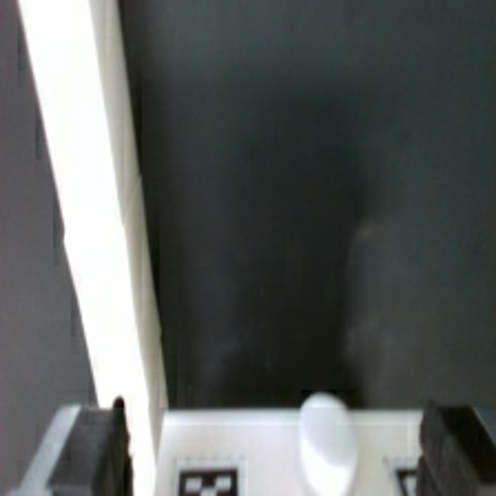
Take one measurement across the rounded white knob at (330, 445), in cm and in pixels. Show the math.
Physical size ~ 1.7 cm
Edges: (300, 445), (355, 445)
Size in pixels = 355 - 300 = 55 px
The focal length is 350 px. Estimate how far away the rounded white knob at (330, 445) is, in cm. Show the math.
Distance = focal length * physical size / size in pixels = 350 * 1.7 / 55 = 10.8 cm
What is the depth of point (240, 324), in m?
0.182
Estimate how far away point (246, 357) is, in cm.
18.8
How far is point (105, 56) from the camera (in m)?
0.121
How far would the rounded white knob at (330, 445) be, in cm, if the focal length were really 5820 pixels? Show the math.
Distance = focal length * physical size / size in pixels = 5820 * 1.7 / 55 = 179.9 cm
